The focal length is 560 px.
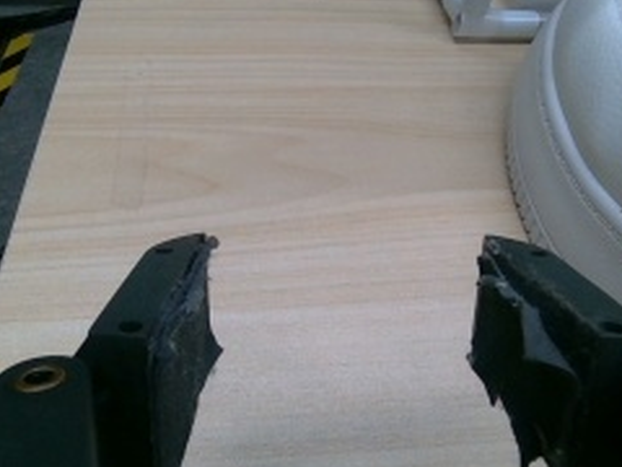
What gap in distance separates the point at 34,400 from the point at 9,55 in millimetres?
1487

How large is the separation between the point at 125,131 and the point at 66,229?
0.049 metres

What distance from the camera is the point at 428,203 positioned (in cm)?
18.1

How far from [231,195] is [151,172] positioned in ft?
0.094

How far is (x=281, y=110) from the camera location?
211mm

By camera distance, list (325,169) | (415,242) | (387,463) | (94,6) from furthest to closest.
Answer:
(94,6), (325,169), (415,242), (387,463)

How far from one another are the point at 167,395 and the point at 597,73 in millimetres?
145

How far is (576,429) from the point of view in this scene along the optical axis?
7.2 cm

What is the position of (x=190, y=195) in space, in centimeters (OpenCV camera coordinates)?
(-3.8, -1.2, 17.7)

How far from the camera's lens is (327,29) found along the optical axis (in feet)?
0.833

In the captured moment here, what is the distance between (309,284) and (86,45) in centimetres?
15.3

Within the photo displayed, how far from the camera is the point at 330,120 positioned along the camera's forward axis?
208 mm

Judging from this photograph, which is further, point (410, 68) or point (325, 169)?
point (410, 68)

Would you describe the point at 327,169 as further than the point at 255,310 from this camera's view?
Yes

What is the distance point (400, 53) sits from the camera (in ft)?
0.799

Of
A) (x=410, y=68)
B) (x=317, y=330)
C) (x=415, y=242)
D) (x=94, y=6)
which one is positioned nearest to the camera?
(x=317, y=330)

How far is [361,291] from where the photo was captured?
0.510 ft

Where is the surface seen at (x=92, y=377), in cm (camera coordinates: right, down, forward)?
(-2.7, 1.8, 6.9)

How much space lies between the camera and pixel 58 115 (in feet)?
0.663

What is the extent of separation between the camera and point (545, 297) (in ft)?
0.271

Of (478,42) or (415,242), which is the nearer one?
(415,242)

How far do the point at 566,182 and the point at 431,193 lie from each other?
4.2cm

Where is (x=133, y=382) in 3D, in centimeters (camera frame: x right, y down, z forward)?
(-2.2, 1.9, 6.9)
